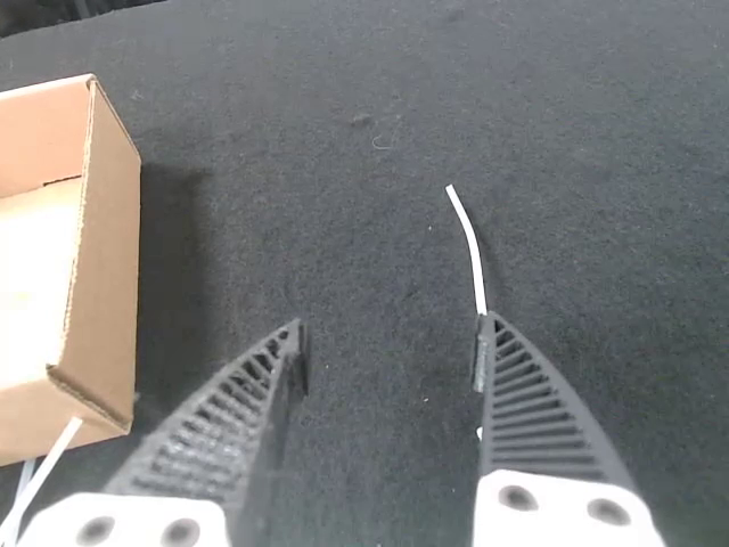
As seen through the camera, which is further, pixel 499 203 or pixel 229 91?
pixel 229 91

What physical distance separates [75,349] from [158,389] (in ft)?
0.156

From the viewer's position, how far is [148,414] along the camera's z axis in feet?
0.645

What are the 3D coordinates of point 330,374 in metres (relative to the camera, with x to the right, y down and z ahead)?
(-0.011, 0.041, 0.198)

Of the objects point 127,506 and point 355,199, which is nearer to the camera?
point 127,506

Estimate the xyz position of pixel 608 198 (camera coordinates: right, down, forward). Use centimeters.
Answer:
(11.3, -3.1, 23.4)

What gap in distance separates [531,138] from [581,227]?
0.060 meters

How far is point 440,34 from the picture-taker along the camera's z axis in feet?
1.060

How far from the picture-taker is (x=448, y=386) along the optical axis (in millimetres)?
191

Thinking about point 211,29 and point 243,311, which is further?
point 211,29

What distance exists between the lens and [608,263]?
0.214m

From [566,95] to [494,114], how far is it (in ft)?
0.135

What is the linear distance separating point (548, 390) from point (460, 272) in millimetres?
116

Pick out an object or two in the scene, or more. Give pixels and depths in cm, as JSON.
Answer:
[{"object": "box", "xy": [81, 263], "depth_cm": 17.8}, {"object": "thin white tube", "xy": [473, 251], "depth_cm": 21.9}]

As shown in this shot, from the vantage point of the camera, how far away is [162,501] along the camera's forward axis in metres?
0.078

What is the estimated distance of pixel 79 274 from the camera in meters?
0.175

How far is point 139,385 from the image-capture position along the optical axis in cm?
20.4

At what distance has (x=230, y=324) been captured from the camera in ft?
0.709
